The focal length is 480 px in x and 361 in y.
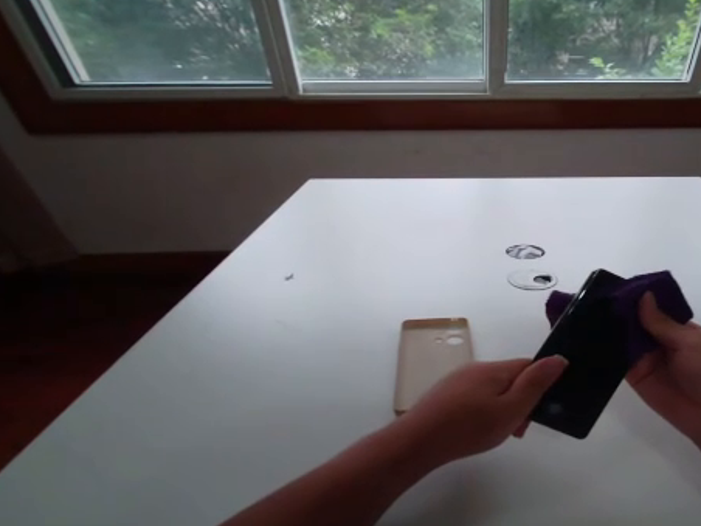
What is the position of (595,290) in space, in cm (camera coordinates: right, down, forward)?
(18.7, 2.8, 34.2)

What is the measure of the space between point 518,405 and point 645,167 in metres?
1.855

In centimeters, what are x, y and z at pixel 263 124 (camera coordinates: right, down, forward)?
(-29.3, -66.6, 192.6)

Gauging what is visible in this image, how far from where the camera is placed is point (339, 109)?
1.794 metres

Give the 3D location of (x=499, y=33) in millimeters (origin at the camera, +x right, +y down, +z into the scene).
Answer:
(458, -944, 1468)

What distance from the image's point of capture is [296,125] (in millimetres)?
1909

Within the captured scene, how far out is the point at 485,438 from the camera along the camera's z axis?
31.8cm

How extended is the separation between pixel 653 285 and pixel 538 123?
159.6 cm

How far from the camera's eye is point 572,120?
160.7cm

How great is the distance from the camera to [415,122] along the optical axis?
1.792 meters

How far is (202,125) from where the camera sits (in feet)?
6.554

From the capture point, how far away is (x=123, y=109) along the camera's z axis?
1.985 metres

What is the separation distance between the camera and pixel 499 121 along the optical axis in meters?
1.699

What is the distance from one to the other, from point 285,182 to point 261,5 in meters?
0.795

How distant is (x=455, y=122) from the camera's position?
175.1 cm
